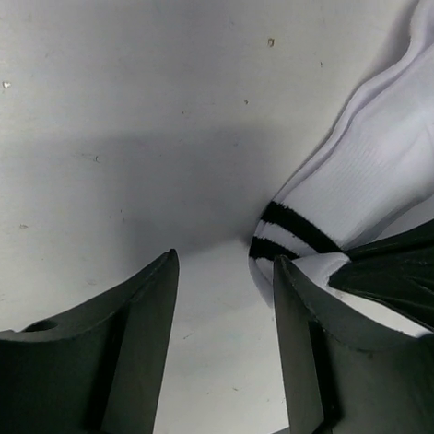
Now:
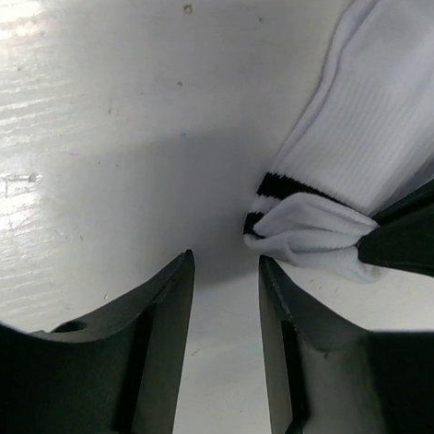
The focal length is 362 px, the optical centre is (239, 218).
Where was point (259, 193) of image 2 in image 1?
[264, 219]
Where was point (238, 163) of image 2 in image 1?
[253, 190]
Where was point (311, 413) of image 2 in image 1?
on the gripper
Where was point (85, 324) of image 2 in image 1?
on the gripper
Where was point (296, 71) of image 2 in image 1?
[318, 123]
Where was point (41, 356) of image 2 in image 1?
on the gripper
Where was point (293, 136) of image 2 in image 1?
[301, 175]
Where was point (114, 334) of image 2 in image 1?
on the gripper
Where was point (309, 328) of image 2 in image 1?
on the gripper
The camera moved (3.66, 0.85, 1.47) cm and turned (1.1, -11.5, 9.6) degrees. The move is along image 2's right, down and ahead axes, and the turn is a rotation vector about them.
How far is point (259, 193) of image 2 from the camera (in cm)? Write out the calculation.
Match in image 1: (264, 219)
Lens distortion: small
Without the rotation = (264, 219) rotated by (-1.1, 11.5, -9.6) degrees = (339, 216)
Parallax in x = 339 - 259 = 80 px
Pixels from centre = 339 - 239 = 100 px
Depth = (focal length * move right - pixels from centre * move ahead) / parallax = (362 * 3.66 - 100 * 1.47) / 80 = (1324.92 - 147) / 80 = 1177.92 / 80 = 14.7 cm
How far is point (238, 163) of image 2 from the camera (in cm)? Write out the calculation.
Match in image 1: (253, 190)
Lens distortion: small
Without the rotation = (253, 190) rotated by (-1.1, 11.5, -9.6) degrees = (322, 188)
Parallax in x = 322 - 238 = 84 px
Pixels from centre = 322 - 239 = 83 px
Depth = (focal length * move right - pixels from centre * move ahead) / parallax = (362 * 3.66 - 83 * 1.47) / 84 = (1324.92 - 122.01) / 84 = 1202.91 / 84 = 14.3 cm
